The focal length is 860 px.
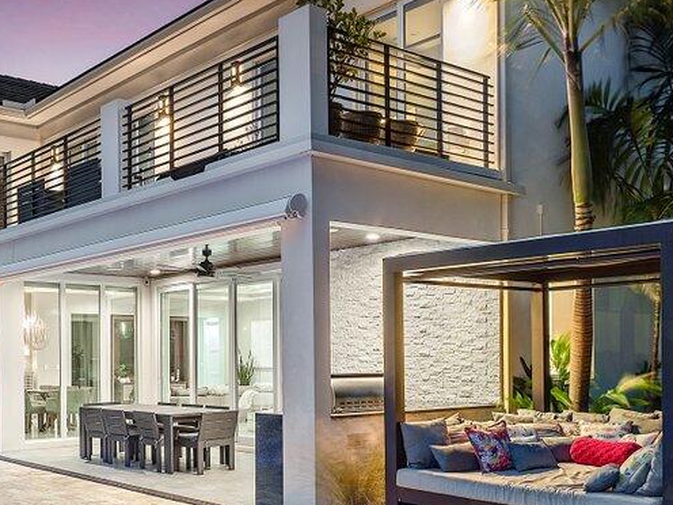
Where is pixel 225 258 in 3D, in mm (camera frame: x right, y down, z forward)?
(-1902, 115, 14412)

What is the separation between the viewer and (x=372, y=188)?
9.73 m

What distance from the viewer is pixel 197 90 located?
1467cm

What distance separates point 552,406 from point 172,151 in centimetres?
577

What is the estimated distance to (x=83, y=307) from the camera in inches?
620

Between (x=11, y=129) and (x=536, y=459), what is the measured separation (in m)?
14.9

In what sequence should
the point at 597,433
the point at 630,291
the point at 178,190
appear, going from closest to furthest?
1. the point at 597,433
2. the point at 178,190
3. the point at 630,291

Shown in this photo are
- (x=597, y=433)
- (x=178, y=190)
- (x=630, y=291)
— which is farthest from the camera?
(x=630, y=291)

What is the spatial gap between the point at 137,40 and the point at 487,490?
35.7 ft

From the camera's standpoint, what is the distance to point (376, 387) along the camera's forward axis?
10.4 meters

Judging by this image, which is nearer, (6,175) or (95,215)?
(95,215)

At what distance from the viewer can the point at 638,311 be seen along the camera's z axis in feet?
42.8

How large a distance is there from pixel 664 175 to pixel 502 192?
1.95 m

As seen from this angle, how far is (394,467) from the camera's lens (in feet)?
26.4

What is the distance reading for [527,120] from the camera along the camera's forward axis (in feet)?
39.7

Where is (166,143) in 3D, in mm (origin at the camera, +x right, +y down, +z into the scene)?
(-2836, -1784, 14061)

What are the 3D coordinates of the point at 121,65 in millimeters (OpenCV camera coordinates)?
(-3921, -3353, 15436)

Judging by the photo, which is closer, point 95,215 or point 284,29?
point 284,29

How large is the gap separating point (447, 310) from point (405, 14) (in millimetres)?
4193

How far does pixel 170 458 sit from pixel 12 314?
487 cm

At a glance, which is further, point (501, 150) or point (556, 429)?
point (501, 150)

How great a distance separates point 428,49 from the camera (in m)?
12.4

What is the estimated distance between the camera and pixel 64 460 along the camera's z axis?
13.2m
